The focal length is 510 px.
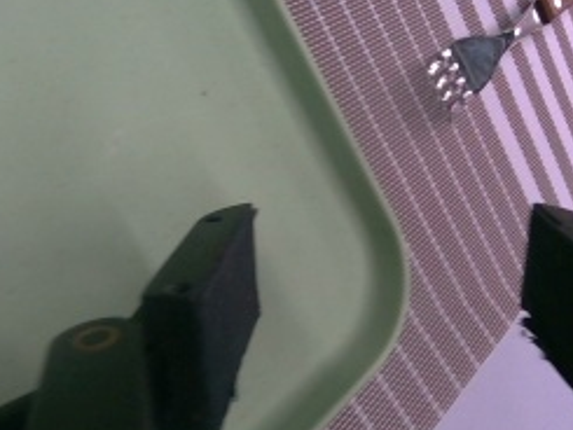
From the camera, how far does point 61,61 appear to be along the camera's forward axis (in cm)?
12.7

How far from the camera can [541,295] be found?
90 millimetres

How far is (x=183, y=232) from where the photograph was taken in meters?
0.14

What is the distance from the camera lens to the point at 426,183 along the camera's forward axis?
0.19 meters

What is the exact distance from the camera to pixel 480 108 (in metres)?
0.21

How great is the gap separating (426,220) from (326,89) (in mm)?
66

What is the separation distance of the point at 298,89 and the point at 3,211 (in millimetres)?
83

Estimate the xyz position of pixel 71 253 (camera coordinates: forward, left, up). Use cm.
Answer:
(12.4, 4.9, -0.9)

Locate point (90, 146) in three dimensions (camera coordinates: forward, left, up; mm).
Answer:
(128, 47, 17)

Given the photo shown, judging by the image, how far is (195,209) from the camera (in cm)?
13.9

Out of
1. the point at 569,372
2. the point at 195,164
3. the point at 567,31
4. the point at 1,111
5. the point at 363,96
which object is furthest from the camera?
the point at 567,31

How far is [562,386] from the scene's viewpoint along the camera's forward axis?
222 millimetres

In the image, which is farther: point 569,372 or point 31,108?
point 31,108

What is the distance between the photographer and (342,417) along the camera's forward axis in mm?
160

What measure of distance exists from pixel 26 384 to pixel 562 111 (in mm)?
248

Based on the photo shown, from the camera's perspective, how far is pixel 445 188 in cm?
19.2

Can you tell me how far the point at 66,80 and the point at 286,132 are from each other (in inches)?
2.33

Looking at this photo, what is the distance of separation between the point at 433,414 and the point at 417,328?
1.27 inches

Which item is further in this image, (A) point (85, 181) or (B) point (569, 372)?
(A) point (85, 181)

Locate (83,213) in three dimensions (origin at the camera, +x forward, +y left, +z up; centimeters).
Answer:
(12.6, 4.8, 0.0)

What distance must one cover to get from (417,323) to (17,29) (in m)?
0.15

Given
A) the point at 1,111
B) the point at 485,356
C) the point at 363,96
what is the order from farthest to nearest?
the point at 485,356 > the point at 363,96 > the point at 1,111
